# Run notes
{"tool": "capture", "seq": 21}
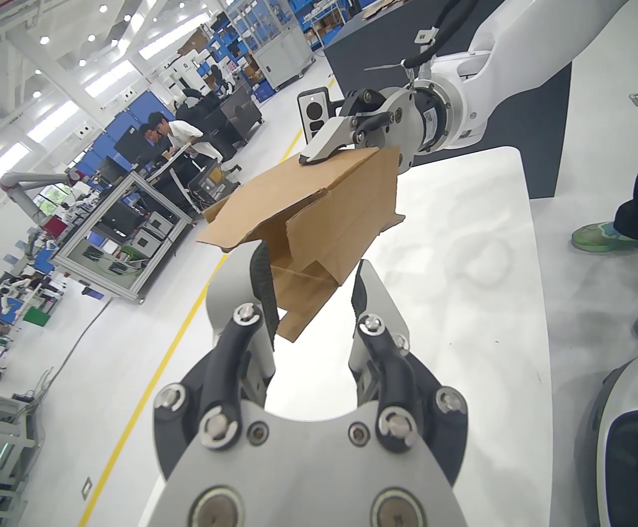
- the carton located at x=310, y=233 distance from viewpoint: 0.14 m
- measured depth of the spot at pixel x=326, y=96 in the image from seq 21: 0.26 m
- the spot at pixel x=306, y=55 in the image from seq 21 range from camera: 4.39 m
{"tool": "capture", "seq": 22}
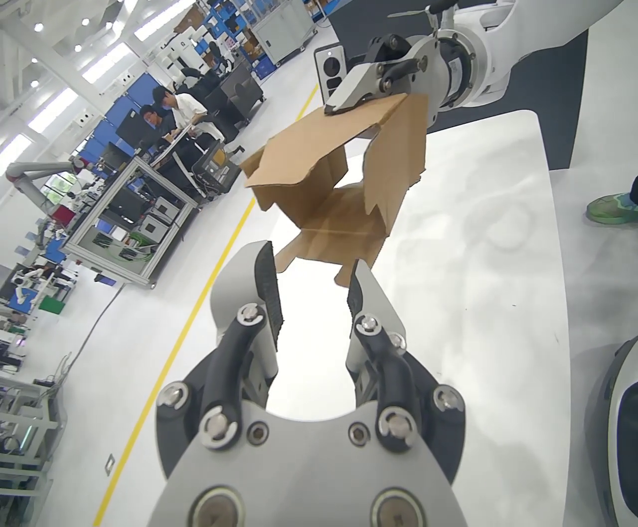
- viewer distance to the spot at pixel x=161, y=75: 4.33 m
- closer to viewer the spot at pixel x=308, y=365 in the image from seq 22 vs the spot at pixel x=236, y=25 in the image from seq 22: the spot at pixel x=308, y=365 in the image from seq 22
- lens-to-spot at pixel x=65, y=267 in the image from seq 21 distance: 2.05 m
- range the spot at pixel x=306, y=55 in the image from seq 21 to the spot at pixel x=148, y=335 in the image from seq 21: 5.38 m
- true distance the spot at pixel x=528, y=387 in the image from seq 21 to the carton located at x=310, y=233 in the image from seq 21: 0.31 m
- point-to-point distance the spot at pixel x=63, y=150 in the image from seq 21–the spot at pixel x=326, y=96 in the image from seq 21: 6.69 m
